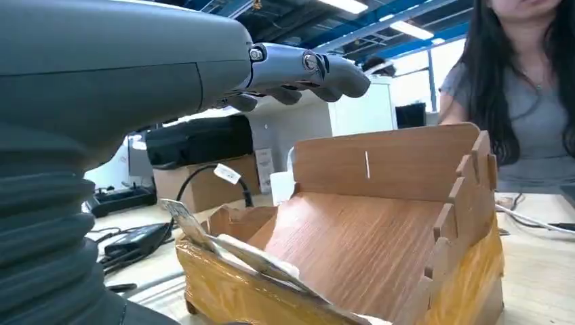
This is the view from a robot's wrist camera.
In the real scene, the surface at 220,156 and the surface at 148,245 are separated by 35 cm, point to point.
Comparing how far the surface at 202,307 and the surface at 148,245 are from the camera, the farther is the surface at 148,245.
The surface at 382,191 has a depth from the camera of 28 cm.
The surface at 220,156 is at a depth of 77 cm.
The surface at 346,161 lies at roughly 30 cm from the camera.
Seen from the camera, the surface at 329,188 lies at a depth of 32 cm.
Between the surface at 382,191 and the surface at 329,188, the distance is 6 cm.
The camera sees the surface at 327,175 at a depth of 32 cm.
